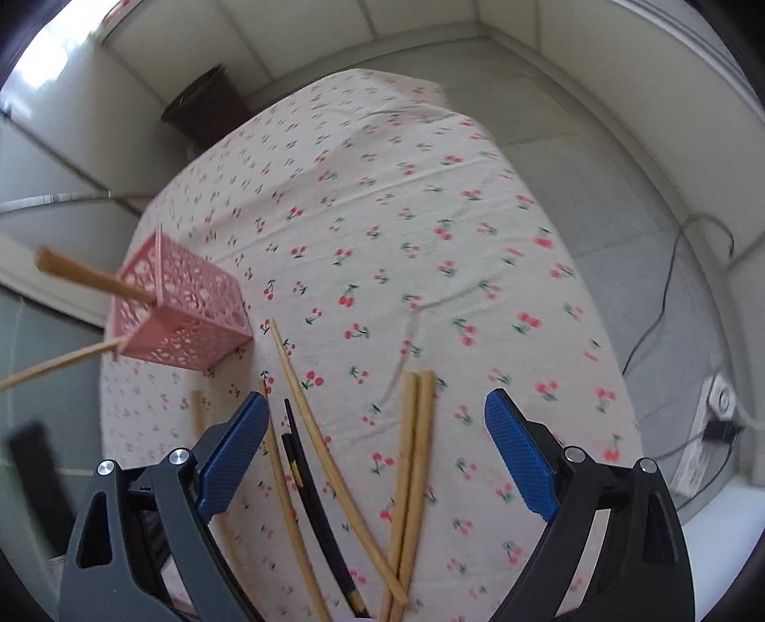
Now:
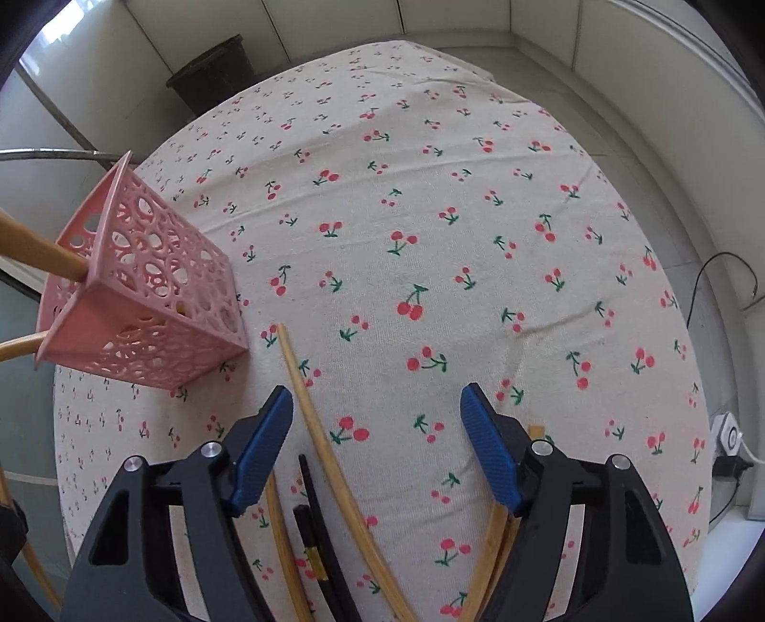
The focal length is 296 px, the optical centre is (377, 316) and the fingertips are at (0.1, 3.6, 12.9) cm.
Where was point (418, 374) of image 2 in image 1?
[351, 341]
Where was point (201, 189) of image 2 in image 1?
[209, 227]
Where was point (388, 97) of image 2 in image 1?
[337, 138]
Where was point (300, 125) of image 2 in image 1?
[275, 169]
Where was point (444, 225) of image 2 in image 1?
[370, 240]
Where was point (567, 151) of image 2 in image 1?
[477, 158]
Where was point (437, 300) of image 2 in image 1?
[363, 292]
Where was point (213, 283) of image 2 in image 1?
[226, 297]
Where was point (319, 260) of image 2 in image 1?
[292, 274]
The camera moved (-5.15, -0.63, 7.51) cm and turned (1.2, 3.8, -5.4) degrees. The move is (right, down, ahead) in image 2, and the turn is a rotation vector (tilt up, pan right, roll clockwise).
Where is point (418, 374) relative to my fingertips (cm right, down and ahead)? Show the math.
In image 1: (351, 341)
Lens distortion: small
With the camera's turn undone = (351, 341) rotated by (-1.2, -3.8, 5.4) degrees = (328, 344)
Parallax in x = 328 − 418 = -90 px
Pixels from centre = 328 − 377 = -49 px
Depth = (focal length × move right − pixels from centre × move ahead) ÷ parallax = (296 × (-5.15) − (-49) × 7.51) ÷ (-90) = (-1524.4 − (-367.99)) ÷ (-90) = -1156.41 ÷ (-90) = 12.8 cm
Right of the camera = (x − centre x) × depth ÷ focal length = (418 − 377) × 12.8 ÷ 296 = 1.8 cm
Down from the camera = (y − centre y) × depth ÷ focal length = (374 − 316) × 12.8 ÷ 296 = 2.5 cm
Offset = (right, down, depth) − fingertips = (1.8, 2.5, 12.8) − (0.1, 3.6, 12.9) = (1.7, -1.1, -0.1) cm
Would the fingertips close on that exact spot? maybe
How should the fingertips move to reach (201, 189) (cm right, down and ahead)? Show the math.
In image 1: (209, 227)
Lens distortion: too large to triangulate
Depth ≈ 20.5 cm
Right of the camera ≈ -15.3 cm
Down from the camera ≈ -11.0 cm
Offset = (right, down, depth) − fingertips = (-15.3, -11.0, 20.5) − (0.1, 3.6, 12.9) = (-15.4, -14.6, 7.6) cm
Would the fingertips close on that exact spot? no
